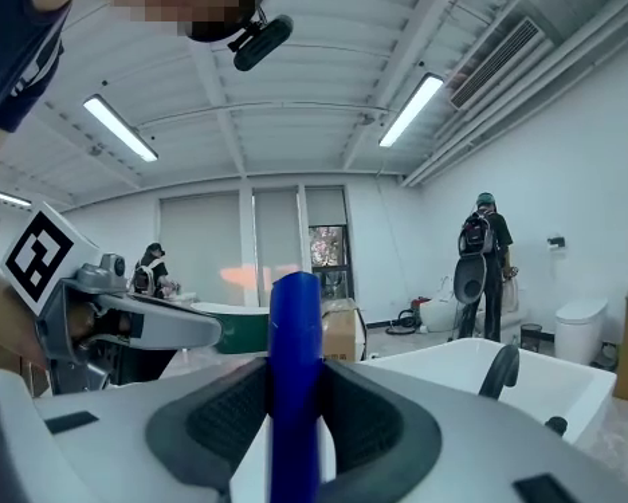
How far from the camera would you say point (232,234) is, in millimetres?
Around 3145 mm.
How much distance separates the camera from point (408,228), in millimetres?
It's 3467 mm away.
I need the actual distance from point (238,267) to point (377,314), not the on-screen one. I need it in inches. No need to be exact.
It comes to 94 in.
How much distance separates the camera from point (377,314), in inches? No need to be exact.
126 in from the camera.
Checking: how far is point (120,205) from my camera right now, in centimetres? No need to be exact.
279 cm.
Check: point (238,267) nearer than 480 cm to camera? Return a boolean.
True
